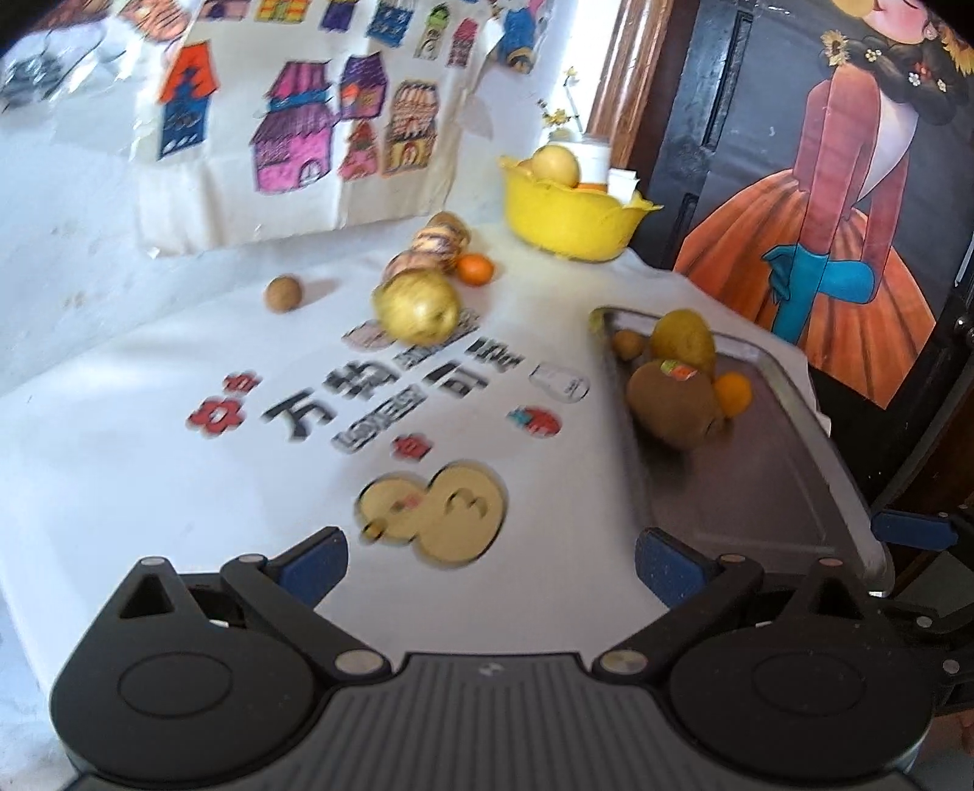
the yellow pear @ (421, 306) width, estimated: 5.2 cm
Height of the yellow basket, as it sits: 8.8 cm
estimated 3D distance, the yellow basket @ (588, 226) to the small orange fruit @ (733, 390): 28.5 cm
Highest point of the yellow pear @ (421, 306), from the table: 4.8 cm
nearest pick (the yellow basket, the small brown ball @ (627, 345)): The small brown ball
